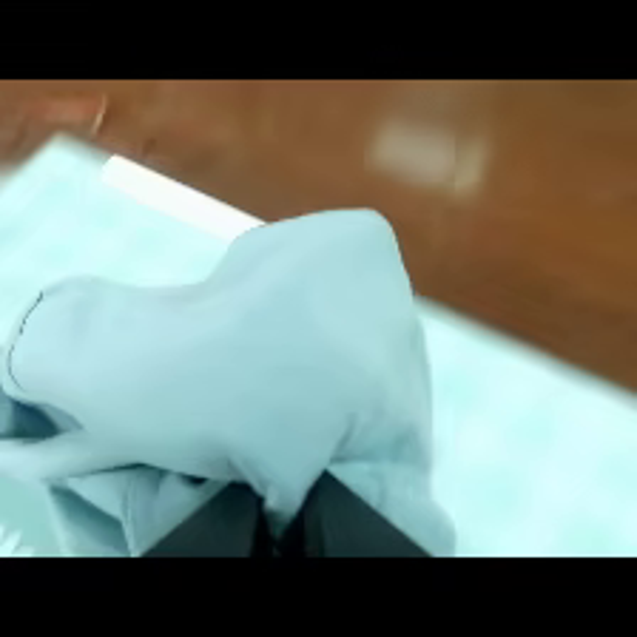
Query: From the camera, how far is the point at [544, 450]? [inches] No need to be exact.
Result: 23
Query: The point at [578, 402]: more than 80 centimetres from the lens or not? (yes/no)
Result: no
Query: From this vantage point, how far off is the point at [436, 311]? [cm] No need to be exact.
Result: 66
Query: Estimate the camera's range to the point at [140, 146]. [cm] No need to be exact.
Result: 82
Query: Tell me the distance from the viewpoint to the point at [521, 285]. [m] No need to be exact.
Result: 0.67
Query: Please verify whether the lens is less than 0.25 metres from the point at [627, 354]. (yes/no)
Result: no
